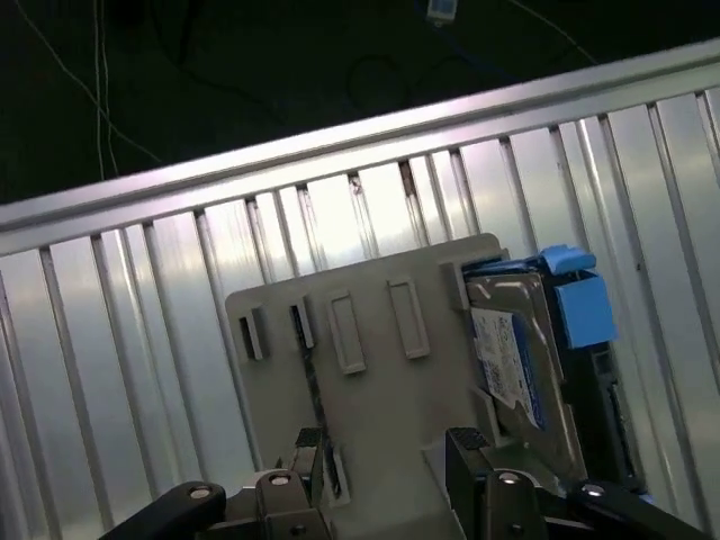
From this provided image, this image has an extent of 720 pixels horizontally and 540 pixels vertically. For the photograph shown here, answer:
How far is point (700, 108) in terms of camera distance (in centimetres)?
34.7

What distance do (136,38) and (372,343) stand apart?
3.660 feet

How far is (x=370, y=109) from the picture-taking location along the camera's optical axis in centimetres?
107.1

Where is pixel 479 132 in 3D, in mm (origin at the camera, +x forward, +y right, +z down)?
(339, 93, -109)

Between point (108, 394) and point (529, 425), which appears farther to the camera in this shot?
point (108, 394)

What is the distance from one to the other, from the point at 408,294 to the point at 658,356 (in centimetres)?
20.1

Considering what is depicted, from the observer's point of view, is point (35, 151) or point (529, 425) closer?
point (529, 425)

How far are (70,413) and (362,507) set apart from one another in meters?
0.227

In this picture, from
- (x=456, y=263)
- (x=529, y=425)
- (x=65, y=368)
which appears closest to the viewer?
(x=529, y=425)

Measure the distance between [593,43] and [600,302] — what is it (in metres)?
1.162

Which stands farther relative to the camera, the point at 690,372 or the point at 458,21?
the point at 458,21

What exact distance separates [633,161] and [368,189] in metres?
0.206

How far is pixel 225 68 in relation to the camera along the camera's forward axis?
1.070 m

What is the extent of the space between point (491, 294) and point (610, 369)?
77mm

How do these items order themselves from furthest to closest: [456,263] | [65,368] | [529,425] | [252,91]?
[252,91], [65,368], [456,263], [529,425]

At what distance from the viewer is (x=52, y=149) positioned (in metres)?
1.070

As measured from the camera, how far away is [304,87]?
1.066m

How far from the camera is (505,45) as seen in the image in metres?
1.069

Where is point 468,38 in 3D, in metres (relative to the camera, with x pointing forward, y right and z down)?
(1.069, 0.268, -0.570)

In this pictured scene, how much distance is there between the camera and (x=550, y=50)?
3.501 ft

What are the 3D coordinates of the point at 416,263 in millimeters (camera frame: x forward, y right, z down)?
(328, 44, -8)

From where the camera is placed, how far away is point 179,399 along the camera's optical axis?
0.331 metres

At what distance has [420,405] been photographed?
12.80 inches
